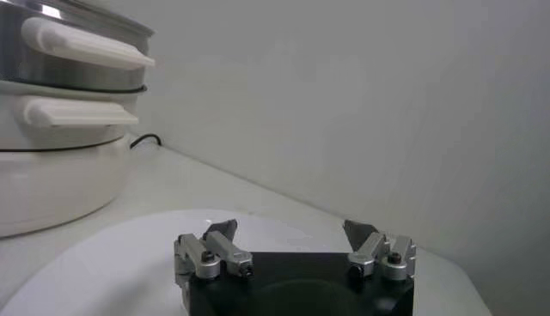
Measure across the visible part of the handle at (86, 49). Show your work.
Actual size ~ 2.2 cm
Opposite edges: (83, 61), (91, 34)
Size in pixels = sqrt((91 - 83)**2 + (61 - 34)**2) = 28 px
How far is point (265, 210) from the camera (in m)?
0.470
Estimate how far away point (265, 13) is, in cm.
51.8
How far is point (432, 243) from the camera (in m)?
0.493
